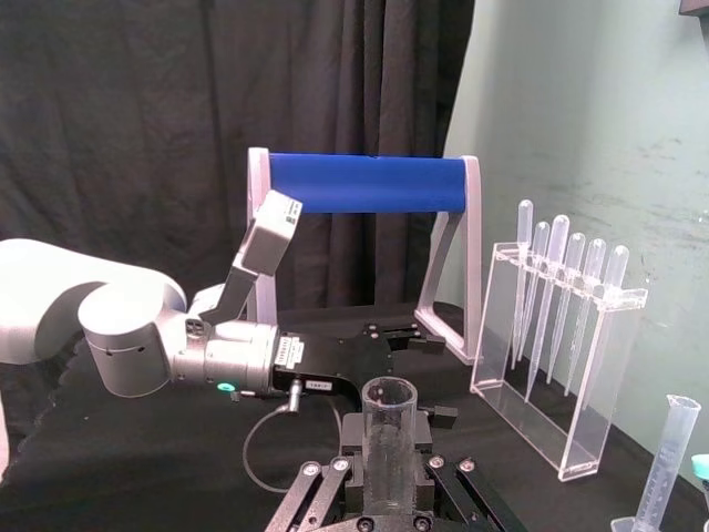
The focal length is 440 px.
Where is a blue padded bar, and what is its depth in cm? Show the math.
Pixel: (330, 183)
Endpoints: (366, 211), (367, 156)
Span in the image = √((367 - 366)² + (211 - 156)²) = 55 px
Real span ≈ 6.8 cm
Depth = focal length × real span / span in the image = 440 × 6.8 / 55 = 54.4 cm
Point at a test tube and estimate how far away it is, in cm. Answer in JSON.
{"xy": [388, 396], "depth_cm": 14.7}
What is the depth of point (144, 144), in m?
1.112
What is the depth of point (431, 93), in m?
0.848
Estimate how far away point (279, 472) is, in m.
0.404
